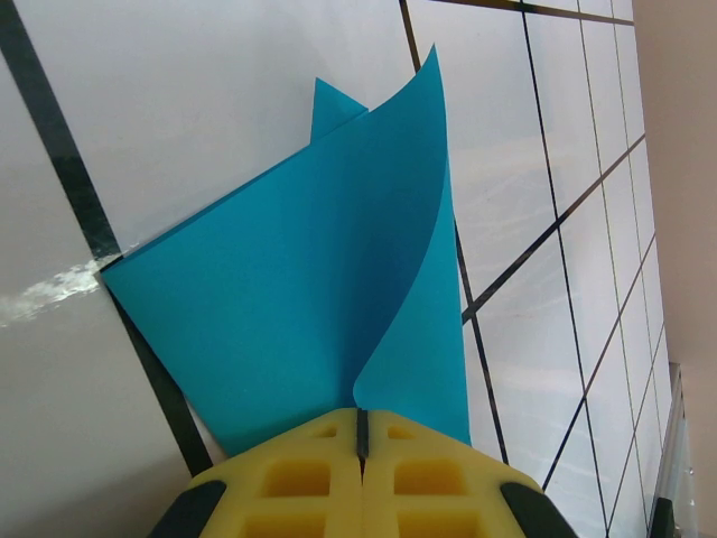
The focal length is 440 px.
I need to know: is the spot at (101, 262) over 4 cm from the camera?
Yes.
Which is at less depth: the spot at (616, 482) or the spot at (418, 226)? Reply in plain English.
It's the spot at (418, 226).
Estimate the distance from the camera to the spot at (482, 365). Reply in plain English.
15.4 cm, roughly.
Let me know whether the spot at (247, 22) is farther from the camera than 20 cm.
No.
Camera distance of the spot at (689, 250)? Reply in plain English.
50.7 cm.
